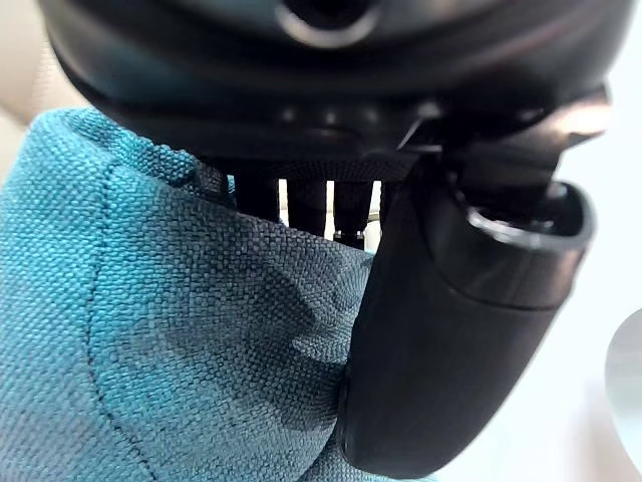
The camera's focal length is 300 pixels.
Depth reading at the spot at (145, 21)? No need to be exact. Tell me briefly.
About 4 cm from the camera.

Is the spot at (91, 239) at less than 10 cm from the camera? (yes/no)
Yes

In this picture, how far from the camera is the spot at (568, 206)? No need to be exact. Tell me briefly.
I'd estimate 6 cm.

Give the depth of the spot at (145, 202) relative to the camera. No need to be exact. Tell me briefly.
6 cm, roughly.

